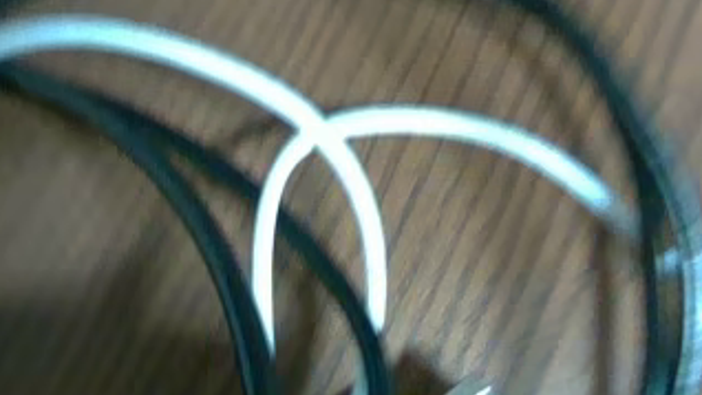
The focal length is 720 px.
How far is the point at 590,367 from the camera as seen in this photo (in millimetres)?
138

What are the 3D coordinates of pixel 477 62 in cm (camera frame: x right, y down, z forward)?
(2.5, -2.7, 15.2)

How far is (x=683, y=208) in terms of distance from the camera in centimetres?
14.9

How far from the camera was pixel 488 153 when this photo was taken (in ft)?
0.482

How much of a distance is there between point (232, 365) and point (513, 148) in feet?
0.227

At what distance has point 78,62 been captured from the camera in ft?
0.451

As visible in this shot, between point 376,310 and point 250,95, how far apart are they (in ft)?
0.158

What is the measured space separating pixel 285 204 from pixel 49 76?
0.051 m

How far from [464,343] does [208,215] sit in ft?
0.175

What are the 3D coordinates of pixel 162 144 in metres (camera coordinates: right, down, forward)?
(-0.036, -0.010, 0.134)

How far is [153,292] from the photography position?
0.421 ft

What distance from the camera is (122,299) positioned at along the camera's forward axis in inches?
5.00

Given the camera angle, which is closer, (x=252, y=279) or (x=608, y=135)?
(x=252, y=279)

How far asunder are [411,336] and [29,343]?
0.070m

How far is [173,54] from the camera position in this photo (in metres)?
0.140

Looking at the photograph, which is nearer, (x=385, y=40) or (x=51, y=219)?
(x=51, y=219)

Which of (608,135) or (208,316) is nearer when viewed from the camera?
(208,316)

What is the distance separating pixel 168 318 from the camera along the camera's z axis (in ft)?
0.418

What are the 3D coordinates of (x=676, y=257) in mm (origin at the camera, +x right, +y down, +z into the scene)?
(64, 12, 147)

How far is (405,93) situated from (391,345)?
0.165 ft

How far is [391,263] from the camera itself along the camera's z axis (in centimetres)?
13.7
